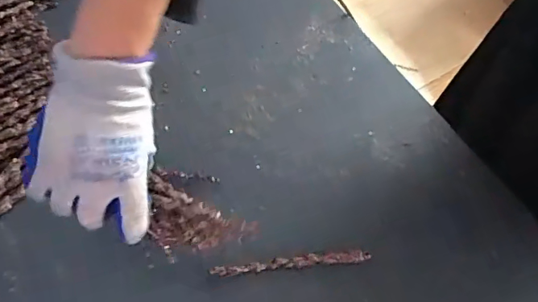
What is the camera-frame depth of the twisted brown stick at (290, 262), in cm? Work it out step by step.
Edges: (209, 272), (370, 255)
Real size across the line of sight: about 15.5 cm
Size in pixels = sqrt((370 - 209)^2 + (272 - 255)^2) = 162 px
Focal length: about 470 px
Distance from the camera = focal length * real size / size in pixels = 470 * 15.5 / 162 = 45.0 cm
